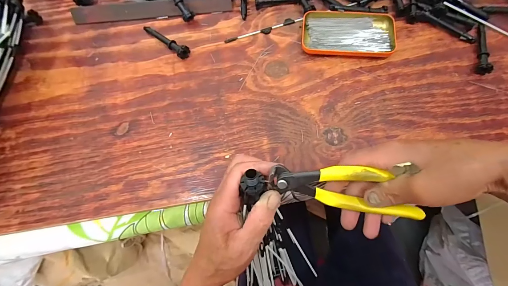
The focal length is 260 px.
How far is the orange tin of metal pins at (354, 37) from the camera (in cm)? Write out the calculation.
Endpoints: (301, 31), (396, 36)
True size ≈ 15.0 cm
Apparent size = √((396 − 301)² + (36 − 31)²) = 95 px
Distance = focal length × true size / apparent size = 260 × 15.0 / 95 = 41.1 cm
